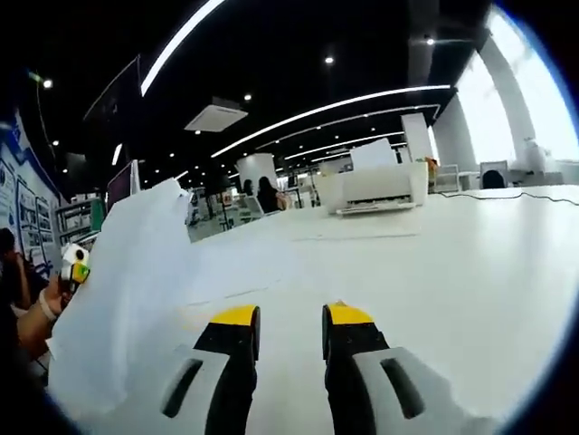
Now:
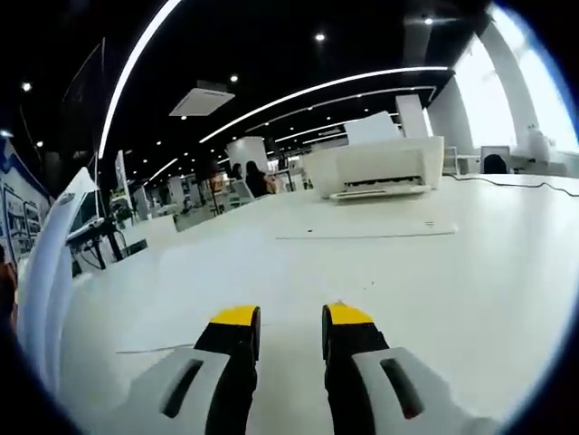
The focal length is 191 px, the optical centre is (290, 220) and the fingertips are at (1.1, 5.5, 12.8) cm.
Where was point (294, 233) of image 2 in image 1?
[301, 241]
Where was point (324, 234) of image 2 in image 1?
[330, 237]
